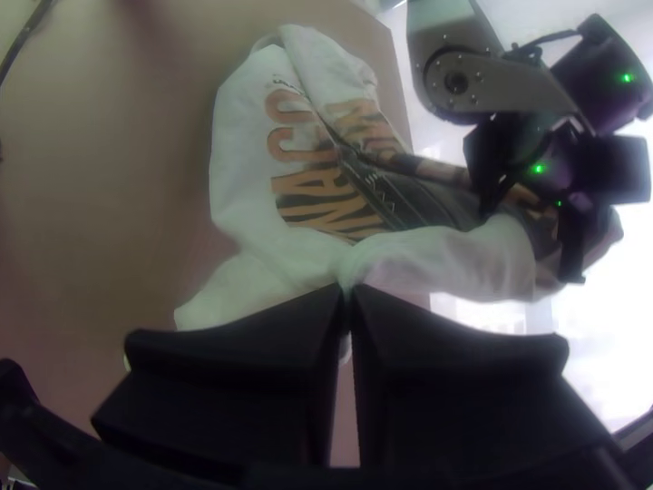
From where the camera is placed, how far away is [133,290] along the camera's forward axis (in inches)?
10.90

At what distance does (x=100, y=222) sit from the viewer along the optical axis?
26.1 centimetres

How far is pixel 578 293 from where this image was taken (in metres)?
0.55

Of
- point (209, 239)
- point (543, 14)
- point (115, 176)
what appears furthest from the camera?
point (543, 14)

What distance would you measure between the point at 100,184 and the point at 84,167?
0.03m

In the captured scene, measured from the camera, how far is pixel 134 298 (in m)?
0.28

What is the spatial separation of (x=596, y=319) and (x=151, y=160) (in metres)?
0.89

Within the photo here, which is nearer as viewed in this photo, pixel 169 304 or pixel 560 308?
pixel 169 304

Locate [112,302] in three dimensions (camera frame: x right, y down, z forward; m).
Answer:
(-0.217, 0.065, 0.259)

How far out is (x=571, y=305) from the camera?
22.06 inches

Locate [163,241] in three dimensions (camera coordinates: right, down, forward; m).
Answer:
(-0.177, 0.001, 0.306)

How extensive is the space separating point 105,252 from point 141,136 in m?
0.14

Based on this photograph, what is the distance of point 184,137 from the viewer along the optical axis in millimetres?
335

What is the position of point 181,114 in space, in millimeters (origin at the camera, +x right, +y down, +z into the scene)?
(-184, -156, 334)

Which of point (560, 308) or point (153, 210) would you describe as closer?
point (153, 210)

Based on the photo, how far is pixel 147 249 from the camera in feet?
0.96

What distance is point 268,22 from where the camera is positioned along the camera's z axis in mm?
444

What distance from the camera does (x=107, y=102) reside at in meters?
0.27

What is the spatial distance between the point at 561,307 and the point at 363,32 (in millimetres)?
836

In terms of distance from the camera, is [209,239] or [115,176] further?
[209,239]

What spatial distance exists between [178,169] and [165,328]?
0.18 m

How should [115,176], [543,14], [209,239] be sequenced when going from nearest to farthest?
[115,176], [209,239], [543,14]

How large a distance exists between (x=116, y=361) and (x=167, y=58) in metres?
0.37
